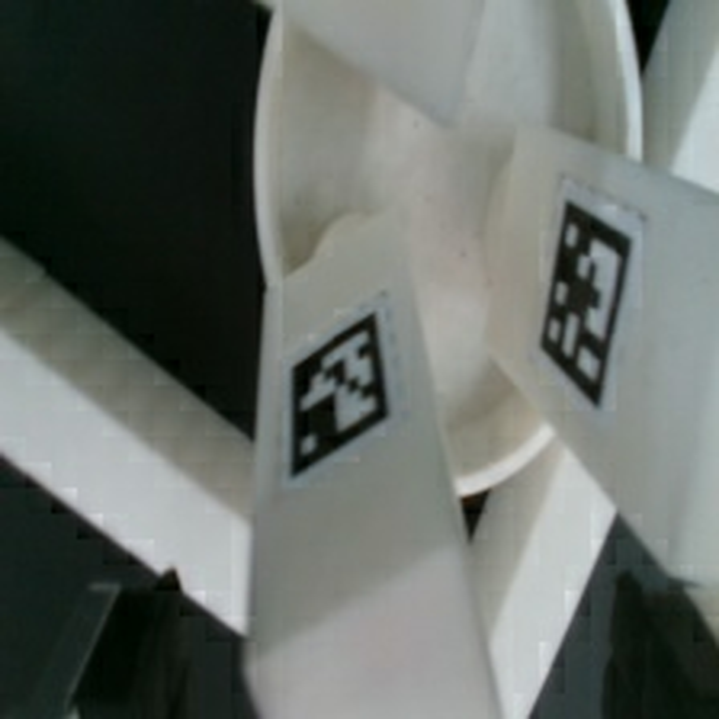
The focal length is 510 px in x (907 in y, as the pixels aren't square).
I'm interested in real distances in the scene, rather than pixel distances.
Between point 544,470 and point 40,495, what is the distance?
0.549ft

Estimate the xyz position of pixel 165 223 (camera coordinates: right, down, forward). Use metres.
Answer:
(-0.063, -0.023, 0.161)

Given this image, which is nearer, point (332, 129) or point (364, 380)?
point (364, 380)

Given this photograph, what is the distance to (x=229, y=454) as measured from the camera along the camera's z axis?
0.535ft

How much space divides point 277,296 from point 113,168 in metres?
0.07

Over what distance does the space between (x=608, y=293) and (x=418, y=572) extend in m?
0.05

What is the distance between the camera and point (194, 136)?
15.6cm

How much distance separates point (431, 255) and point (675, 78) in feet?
0.24

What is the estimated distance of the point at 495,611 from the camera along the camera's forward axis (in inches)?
6.27

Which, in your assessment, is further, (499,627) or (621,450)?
(499,627)

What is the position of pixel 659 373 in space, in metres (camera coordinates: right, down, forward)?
(0.051, 0.002, 0.088)

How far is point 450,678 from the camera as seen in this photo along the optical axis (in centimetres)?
7.8

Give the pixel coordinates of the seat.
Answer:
[418,306]

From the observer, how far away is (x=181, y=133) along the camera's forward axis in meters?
0.16

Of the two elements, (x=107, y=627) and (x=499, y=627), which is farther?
(x=499, y=627)

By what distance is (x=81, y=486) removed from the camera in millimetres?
144

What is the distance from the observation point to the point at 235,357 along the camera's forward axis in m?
0.17

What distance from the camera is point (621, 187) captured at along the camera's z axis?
99 mm
